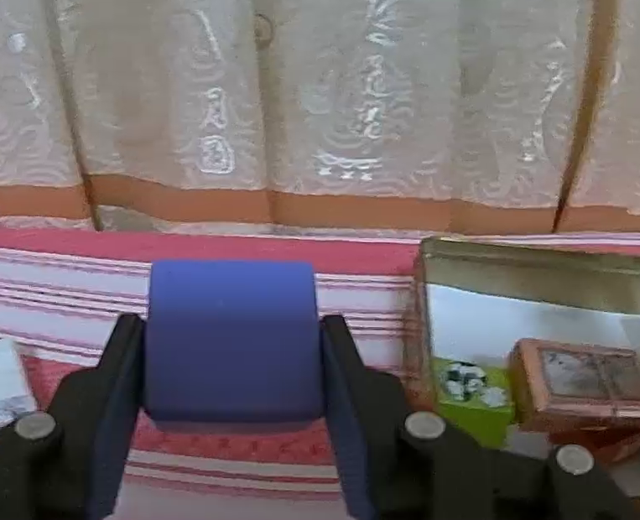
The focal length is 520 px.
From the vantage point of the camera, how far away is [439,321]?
31.0 centimetres

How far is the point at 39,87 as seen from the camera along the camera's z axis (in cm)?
32.8

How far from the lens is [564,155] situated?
16.51 inches

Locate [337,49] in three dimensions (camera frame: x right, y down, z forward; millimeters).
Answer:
(17, -154, 358)

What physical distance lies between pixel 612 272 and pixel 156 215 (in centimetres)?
35.9

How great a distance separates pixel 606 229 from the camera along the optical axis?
0.469 metres

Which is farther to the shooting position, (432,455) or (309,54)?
(309,54)

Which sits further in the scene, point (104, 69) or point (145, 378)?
point (104, 69)

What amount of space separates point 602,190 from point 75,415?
489 millimetres

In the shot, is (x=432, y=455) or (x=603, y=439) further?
(x=603, y=439)

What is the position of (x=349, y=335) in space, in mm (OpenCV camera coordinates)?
(7, 17, 114)

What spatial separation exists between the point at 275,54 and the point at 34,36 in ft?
0.605

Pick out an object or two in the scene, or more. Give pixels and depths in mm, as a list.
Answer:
- blue block (231, 340): 111 mm

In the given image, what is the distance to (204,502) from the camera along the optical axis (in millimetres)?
194

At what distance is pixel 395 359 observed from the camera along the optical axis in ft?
0.959

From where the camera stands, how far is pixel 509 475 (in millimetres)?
80

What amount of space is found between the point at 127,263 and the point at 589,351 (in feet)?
1.006

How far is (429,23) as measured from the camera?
13.70 inches
